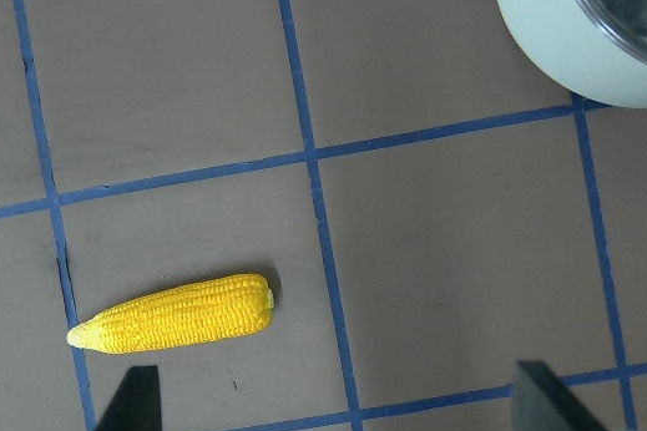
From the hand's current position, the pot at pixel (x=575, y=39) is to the right.
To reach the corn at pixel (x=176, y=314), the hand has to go left.
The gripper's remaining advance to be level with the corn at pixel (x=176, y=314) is 31.2 centimetres.
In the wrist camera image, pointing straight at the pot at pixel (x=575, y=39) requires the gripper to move up.
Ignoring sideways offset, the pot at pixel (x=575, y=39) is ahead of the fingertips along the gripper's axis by 25.5 centimetres.
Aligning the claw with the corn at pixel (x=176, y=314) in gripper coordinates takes 10.4 centimetres left and 9.6 centimetres down.
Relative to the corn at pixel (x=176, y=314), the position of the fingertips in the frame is lower.
